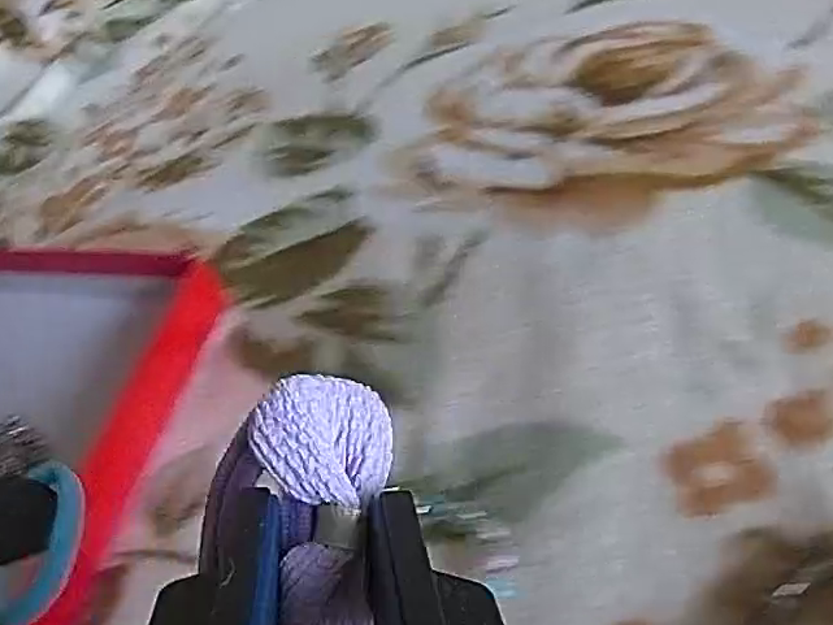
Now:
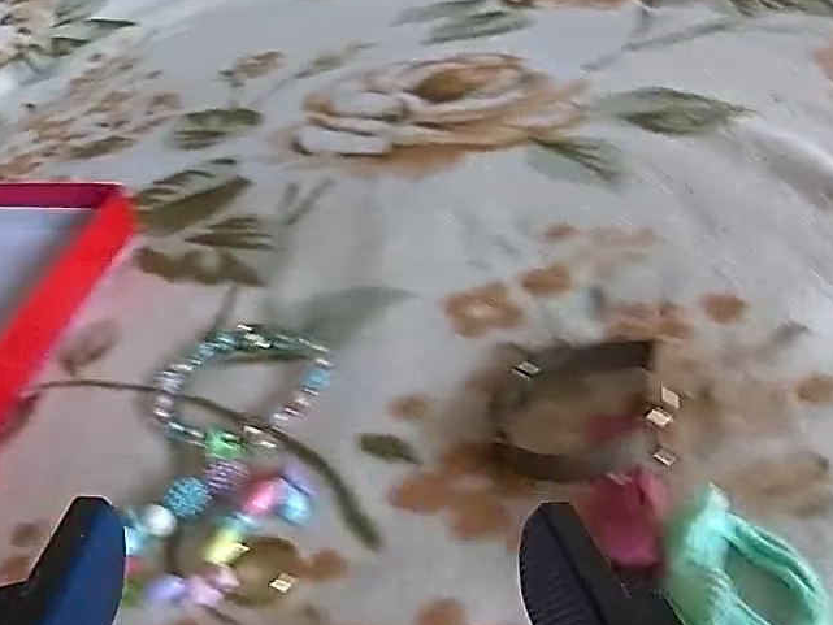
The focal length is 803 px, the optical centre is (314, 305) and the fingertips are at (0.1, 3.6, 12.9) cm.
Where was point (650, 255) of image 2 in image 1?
out of view
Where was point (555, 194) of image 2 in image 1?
[796, 266]
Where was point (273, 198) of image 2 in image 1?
[405, 255]
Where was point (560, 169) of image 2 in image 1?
[797, 222]
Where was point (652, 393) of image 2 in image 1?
out of view
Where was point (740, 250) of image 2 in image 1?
out of view
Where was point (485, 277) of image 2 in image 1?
[716, 412]
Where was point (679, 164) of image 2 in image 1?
out of view
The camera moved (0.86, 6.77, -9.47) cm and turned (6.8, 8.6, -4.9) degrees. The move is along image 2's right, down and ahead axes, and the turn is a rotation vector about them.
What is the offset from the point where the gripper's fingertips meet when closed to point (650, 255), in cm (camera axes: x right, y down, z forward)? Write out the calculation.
Match in image 1: out of view, so can't triangulate
Depth by eye ≈ 26.9 cm
Right of the camera ≈ 12.0 cm
Down from the camera ≈ -1.8 cm
Offset = (right, down, depth) - fingertips = (12.0, -1.8, 26.9) - (0.1, 3.6, 12.9) = (11.9, -5.4, 14.0) cm
If I closed now, would that point be between the fingertips? no
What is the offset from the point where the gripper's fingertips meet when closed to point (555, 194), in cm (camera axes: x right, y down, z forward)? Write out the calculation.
Match in image 1: (796, 266)
Lens distortion: noticeable, but triangulation still works here
With the camera's turn undone = (796, 266) rotated by (-6.8, -8.6, 4.9) degrees = (644, 394)
Parallax in y = 394 - 194 = 200 px
Pixels from centre = 394 - 305 = 89 px
Depth = (focal length * move down - pixels from centre * move ahead) / parallax = (803 * 6.77 - 89 * (-9.47)) / 200 = (5436.31 - (-842.83)) / 200 = 6279.14 / 200 = 31.4 cm
Right of the camera ≈ 9.8 cm
Down from the camera ≈ -4.5 cm
Offset = (right, down, depth) - fingertips = (9.8, -4.5, 31.4) - (0.1, 3.6, 12.9) = (9.7, -8.1, 18.5) cm
If I closed now, would that point be between the fingertips? no
